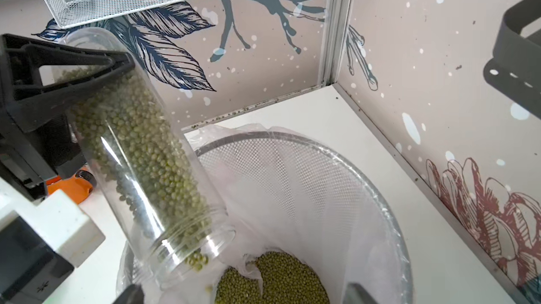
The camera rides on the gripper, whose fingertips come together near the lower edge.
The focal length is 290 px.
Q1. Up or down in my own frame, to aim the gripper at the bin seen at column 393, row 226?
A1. down

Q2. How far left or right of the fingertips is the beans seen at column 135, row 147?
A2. 67 millimeters to the left

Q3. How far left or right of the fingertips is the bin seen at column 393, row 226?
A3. 127 millimeters to the right

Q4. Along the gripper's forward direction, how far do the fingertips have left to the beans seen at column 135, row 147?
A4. 95 millimeters

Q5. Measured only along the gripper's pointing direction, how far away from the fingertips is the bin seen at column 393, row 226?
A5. 125 millimeters

